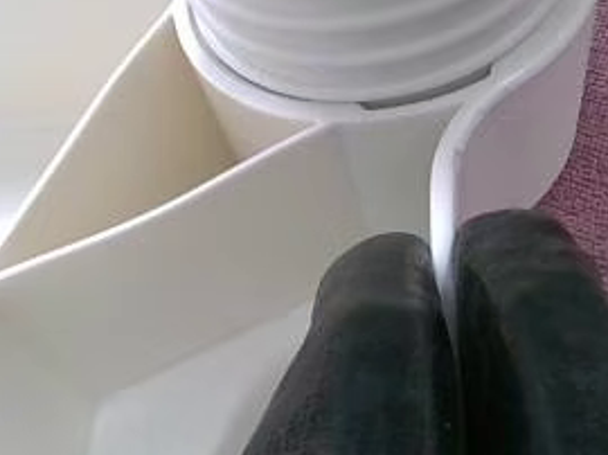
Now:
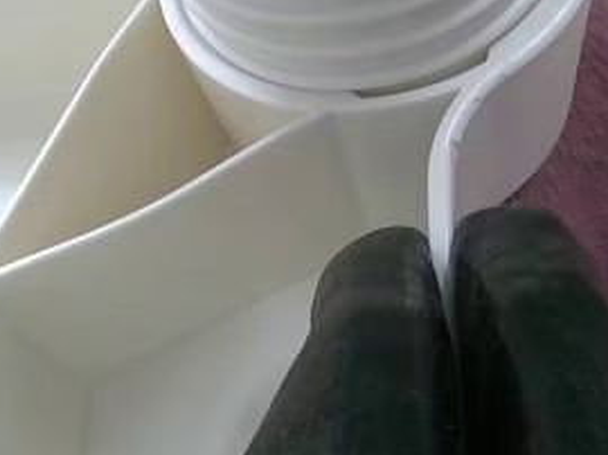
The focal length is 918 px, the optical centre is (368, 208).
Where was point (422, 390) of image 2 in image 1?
on the gripper
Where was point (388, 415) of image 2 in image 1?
on the gripper
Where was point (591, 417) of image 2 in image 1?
on the gripper
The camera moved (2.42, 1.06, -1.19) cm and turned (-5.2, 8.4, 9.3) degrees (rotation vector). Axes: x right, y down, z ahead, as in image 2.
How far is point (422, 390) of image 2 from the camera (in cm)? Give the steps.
Match in image 1: it moves with the camera, so can't triangulate
Estimated depth ≈ 6.5 cm
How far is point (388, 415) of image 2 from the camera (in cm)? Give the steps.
Match in image 1: it moves with the camera, so can't triangulate
Estimated depth ≈ 6.2 cm
